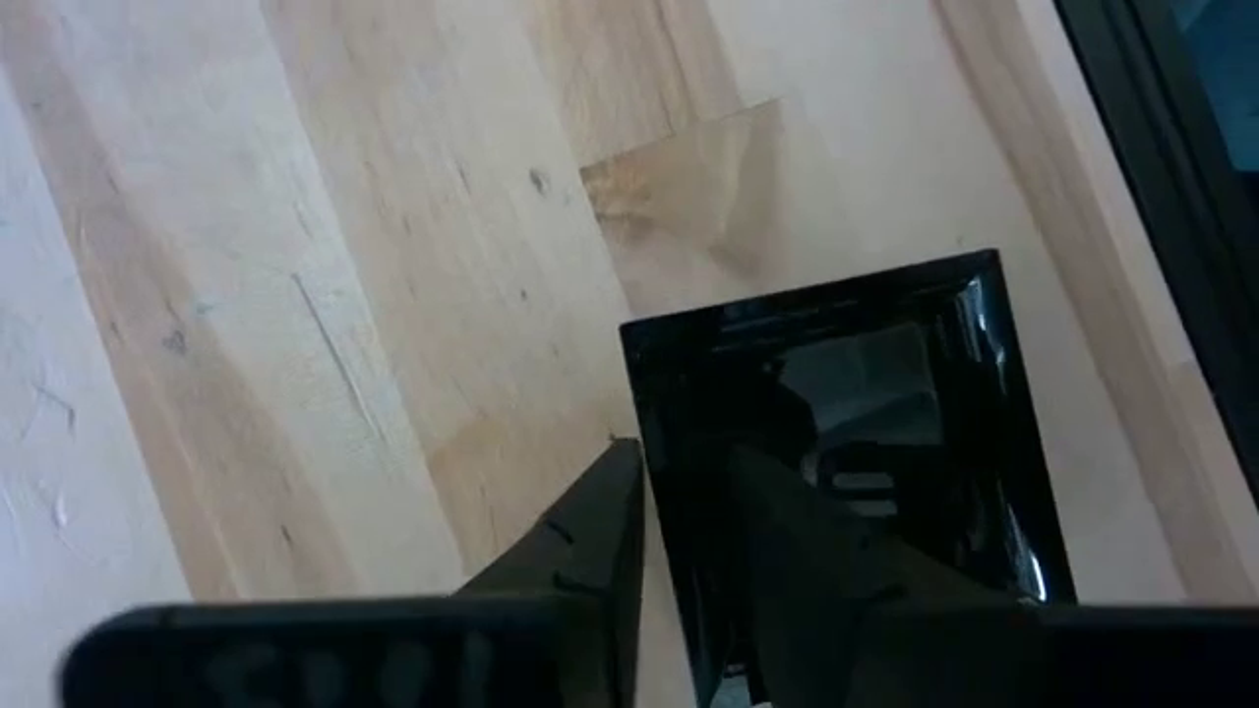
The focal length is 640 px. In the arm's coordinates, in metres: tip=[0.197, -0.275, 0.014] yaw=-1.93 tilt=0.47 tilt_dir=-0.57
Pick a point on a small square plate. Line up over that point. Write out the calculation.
Small square plate: at (868, 435)
Going straight down, the gripper lands at: (693, 470)
Error right in the picture: about 0.025 m
Error up in the picture: about 0.006 m
Picture right, in the arm's axes = (cos(yaw), sin(yaw)) = (cos(-1.93), sin(-1.93)) = (-0.352, -0.936)
Picture up, in the arm's axes = (-sin(yaw), cos(yaw)) = (0.936, -0.352)
Move = error right * picture right + error up * picture up = 0.025 * (-0.352, -0.936) + 0.006 * (0.936, -0.352) = (-0.003, -0.026) m
Goal = tip + move = (0.197, -0.275) + (-0.003, -0.026) = (0.194, -0.301) m
Length of the move = sqrt((-0.003)^2 + (-0.026)^2) = 0.026 m
Lined up already (within 0.02 m)? 0.026 >= 0.02, so no
